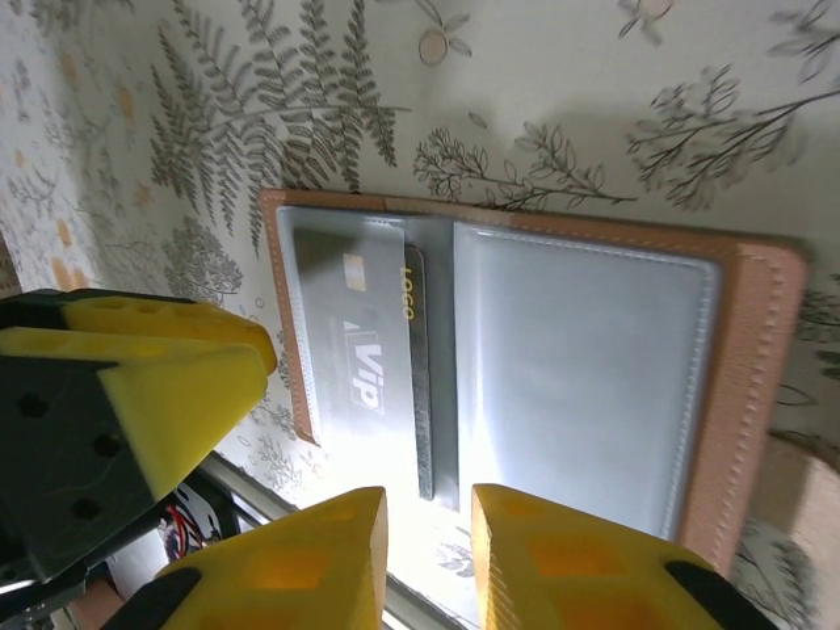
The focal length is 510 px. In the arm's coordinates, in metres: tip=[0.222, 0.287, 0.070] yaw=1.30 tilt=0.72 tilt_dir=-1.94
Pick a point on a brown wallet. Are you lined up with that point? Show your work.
Brown wallet: pixel (763, 272)
Going straight down, the gripper lands at: (551, 405)
Error right in the image ≈ 0.037 m
Error up in the image ≈ 0.039 m
Image right, in the arm's axes = (cos(yaw), sin(yaw)) = (cos(1.30), sin(1.30)) = (0.267, 0.964)
Image up, in the arm's axes = (-sin(yaw), cos(yaw)) = (-0.964, 0.267)
Move = error right × image right + error up × image up = 0.037 × (0.267, 0.964) + 0.039 × (-0.964, 0.267) = (-0.028, 0.046) m
Goal = tip + move = (0.222, 0.287) + (-0.028, 0.046) = (0.194, 0.333) m
Distance to move = √((-0.028)² + 0.046²) = 0.054 m
Lined up (within 0.02 m)? 0.054 ≥ 0.02, so no
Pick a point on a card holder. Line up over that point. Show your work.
Card holder: pixel (605, 360)
Going straight down, the gripper lands at: (551, 405)
Error right in the image ≈ 0.011 m
Error up in the image ≈ 0.016 m
Image right, in the arm's axes = (cos(yaw), sin(yaw)) = (cos(1.30), sin(1.30)) = (0.267, 0.964)
Image up, in the arm's axes = (-sin(yaw), cos(yaw)) = (-0.964, 0.267)
Move = error right × image right + error up × image up = 0.011 × (0.267, 0.964) + 0.016 × (-0.964, 0.267) = (-0.012, 0.015) m
Goal = tip + move = (0.222, 0.287) + (-0.012, 0.015) = (0.210, 0.302) m
Distance to move = √((-0.012)² + 0.015²) = 0.019 m
Lined up before the move (within 0.02 m)? 0.019 < 0.02, so yes
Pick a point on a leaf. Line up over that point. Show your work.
Leaf: pixel (456, 42)
Going straight down, the gripper lands at: (551, 405)
Error right in the image ≈ -0.035 m
Error up in the image ≈ 0.084 m
Image right, in the arm's axes = (cos(yaw), sin(yaw)) = (cos(1.30), sin(1.30)) = (0.267, 0.964)
Image up, in the arm's axes = (-sin(yaw), cos(yaw)) = (-0.964, 0.267)
Move = error right × image right + error up × image up = -0.035 × (0.267, 0.964) + 0.084 × (-0.964, 0.267) = (-0.090, -0.011) m
Goal = tip + move = (0.222, 0.287) + (-0.090, -0.011) = (0.132, 0.276) m
Distance to move = √((-0.090)² + (-0.011)²) = 0.091 m
Lined up before the move (within 0.02 m)? 0.091 ≥ 0.02, so no
